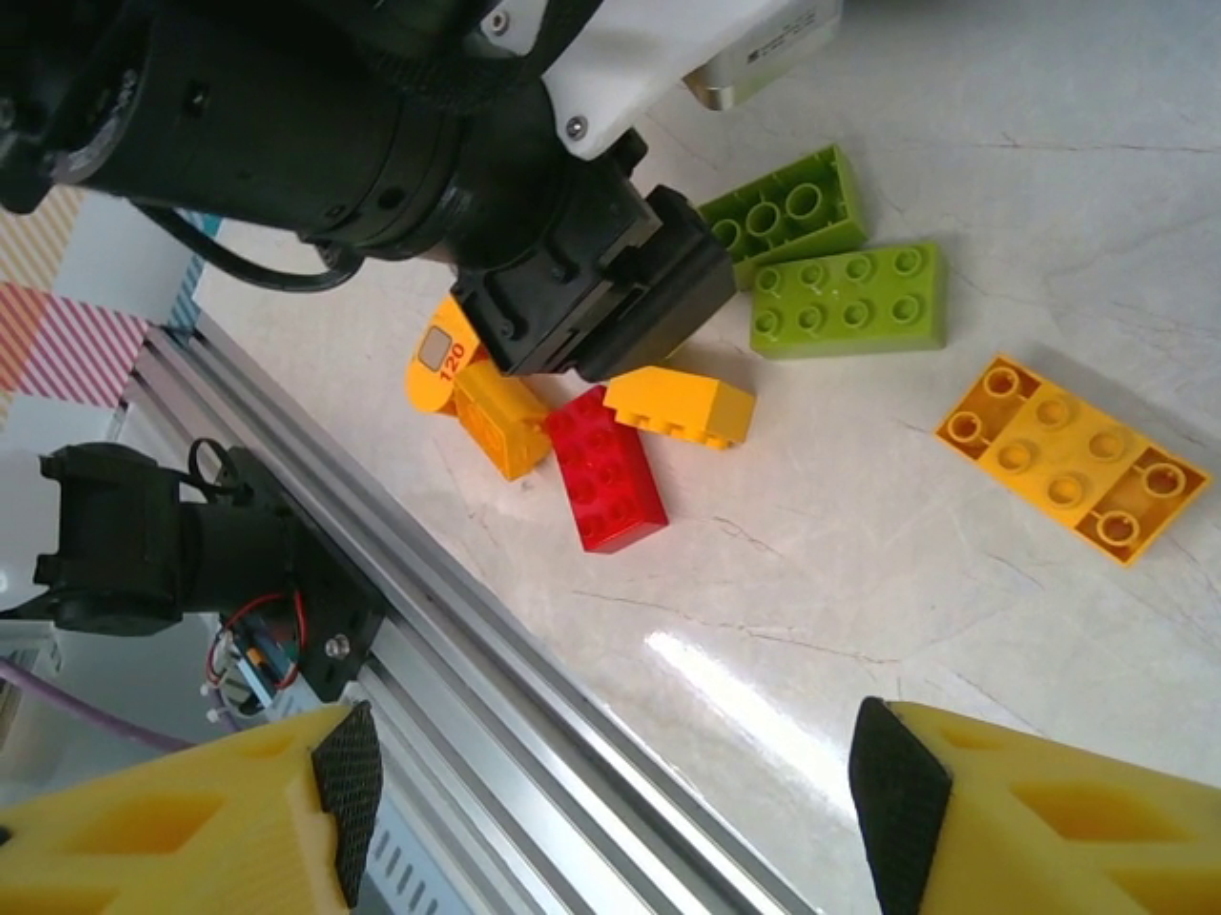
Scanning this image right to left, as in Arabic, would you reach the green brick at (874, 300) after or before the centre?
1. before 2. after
1

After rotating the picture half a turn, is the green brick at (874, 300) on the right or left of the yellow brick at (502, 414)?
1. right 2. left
2

